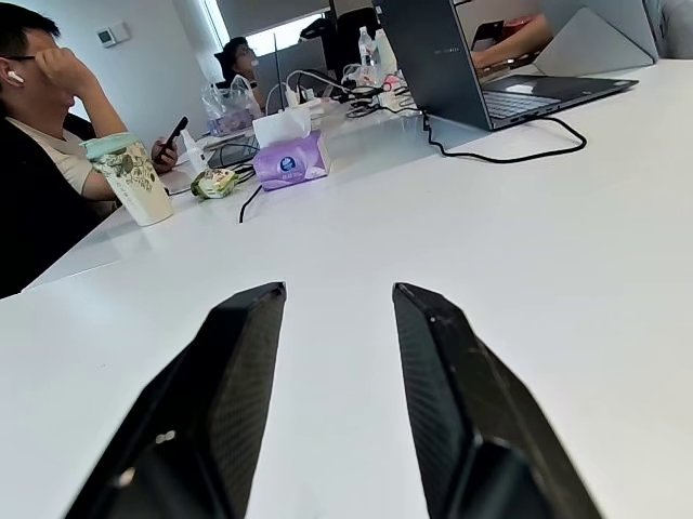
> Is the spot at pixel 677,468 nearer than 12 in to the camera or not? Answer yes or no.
Yes.
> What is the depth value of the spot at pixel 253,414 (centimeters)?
Somewhere near 7.1 cm.
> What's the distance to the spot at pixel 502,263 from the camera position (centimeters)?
26.2 cm.
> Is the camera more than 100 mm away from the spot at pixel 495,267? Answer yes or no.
Yes.
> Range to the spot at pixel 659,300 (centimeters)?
It's about 19.7 cm away.
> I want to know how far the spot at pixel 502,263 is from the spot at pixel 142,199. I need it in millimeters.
Straight line: 574 mm.
